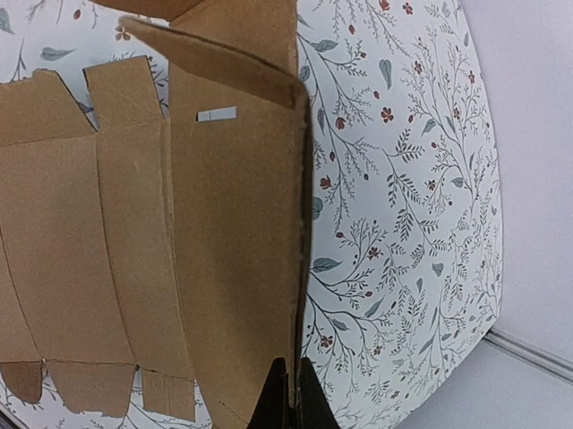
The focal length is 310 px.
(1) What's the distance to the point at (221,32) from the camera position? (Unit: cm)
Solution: 11.2 cm.
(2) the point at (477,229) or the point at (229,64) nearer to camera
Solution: The point at (229,64).
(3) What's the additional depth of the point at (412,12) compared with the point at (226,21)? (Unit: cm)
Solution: 17.5 cm.
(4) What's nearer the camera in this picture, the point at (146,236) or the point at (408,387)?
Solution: The point at (146,236).
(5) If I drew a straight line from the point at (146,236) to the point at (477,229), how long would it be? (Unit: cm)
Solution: 44.4 cm.
